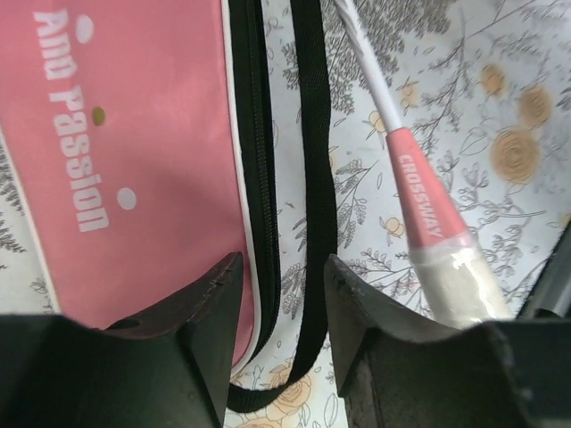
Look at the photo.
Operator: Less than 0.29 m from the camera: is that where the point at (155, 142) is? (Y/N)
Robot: Y
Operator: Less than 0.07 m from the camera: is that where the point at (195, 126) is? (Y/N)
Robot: N
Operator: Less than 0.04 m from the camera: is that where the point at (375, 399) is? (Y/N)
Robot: N
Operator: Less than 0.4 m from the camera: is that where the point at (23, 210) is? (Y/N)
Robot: Y
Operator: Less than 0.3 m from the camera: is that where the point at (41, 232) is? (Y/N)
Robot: Y
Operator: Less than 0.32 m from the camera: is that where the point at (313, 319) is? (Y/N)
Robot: Y
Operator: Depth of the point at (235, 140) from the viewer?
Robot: 0.155 m
